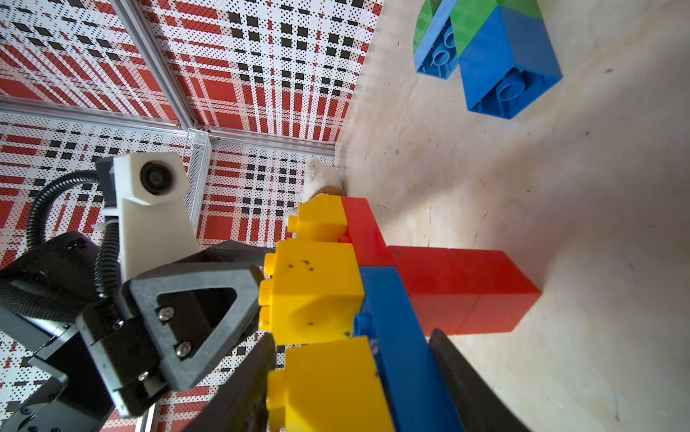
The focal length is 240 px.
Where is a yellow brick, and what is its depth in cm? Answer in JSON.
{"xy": [327, 390], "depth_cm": 7.1}
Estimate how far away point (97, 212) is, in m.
0.687
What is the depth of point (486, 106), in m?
0.142
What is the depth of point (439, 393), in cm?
7.4
